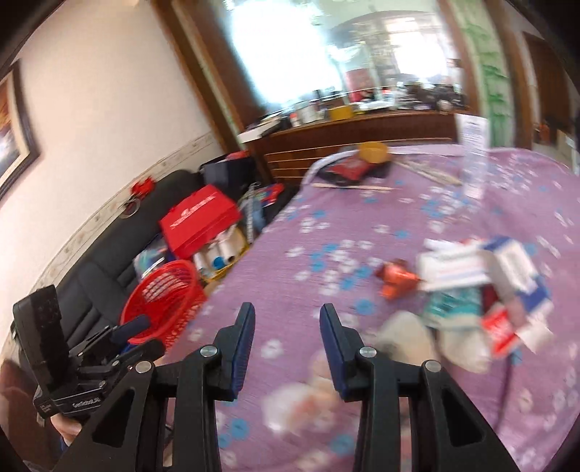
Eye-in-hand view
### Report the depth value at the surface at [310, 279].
About 32.2 cm.

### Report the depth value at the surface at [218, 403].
About 20.9 cm.

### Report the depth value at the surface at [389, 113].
About 65.8 cm.

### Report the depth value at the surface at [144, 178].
About 121.5 cm.

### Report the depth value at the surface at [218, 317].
About 32.0 cm.

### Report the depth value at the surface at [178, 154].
About 137.0 cm.

